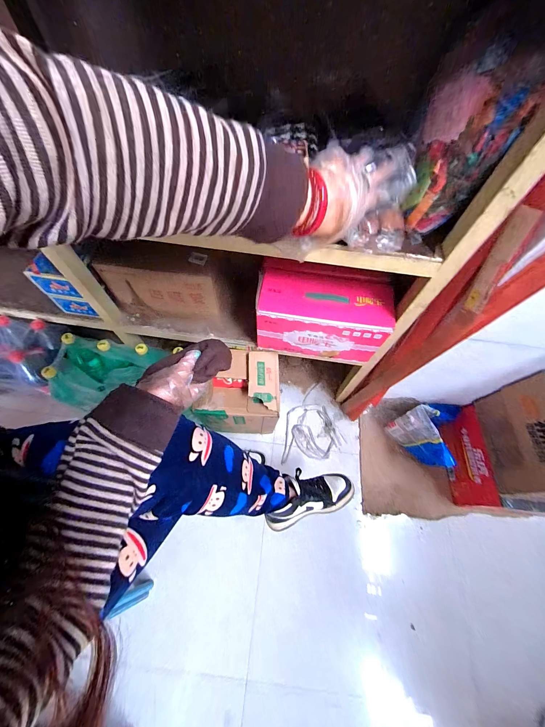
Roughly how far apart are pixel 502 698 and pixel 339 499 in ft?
2.189

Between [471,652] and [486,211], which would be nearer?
[486,211]

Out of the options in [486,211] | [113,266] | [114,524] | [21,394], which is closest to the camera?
[114,524]

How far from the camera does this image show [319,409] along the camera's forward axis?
101.2 centimetres

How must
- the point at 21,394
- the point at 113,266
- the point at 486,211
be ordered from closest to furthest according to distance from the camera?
the point at 486,211 → the point at 113,266 → the point at 21,394

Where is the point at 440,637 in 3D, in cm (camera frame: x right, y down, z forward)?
(53.5, 87.2, 83.6)

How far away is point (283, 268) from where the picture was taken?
0.625m

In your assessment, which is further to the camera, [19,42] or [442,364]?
[442,364]

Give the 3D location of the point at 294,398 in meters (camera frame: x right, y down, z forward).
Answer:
(0.086, 0.136, 1.031)

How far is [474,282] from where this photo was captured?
1.501 feet

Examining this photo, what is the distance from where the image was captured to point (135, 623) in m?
0.755

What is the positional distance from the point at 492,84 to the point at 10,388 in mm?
1428

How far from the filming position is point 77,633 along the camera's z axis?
0.763 ft

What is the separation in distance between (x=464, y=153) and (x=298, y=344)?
0.435m

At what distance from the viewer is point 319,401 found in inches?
40.42

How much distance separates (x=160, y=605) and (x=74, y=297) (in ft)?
2.994

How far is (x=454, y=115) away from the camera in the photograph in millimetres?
340

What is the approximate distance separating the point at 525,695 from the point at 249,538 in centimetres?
82.1

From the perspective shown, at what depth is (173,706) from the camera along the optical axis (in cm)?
79.6

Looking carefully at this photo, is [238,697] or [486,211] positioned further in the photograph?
[238,697]

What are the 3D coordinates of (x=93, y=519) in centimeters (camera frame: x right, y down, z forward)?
(-18.7, 16.4, 27.5)

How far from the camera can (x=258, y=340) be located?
0.682 m

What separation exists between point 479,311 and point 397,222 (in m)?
0.220
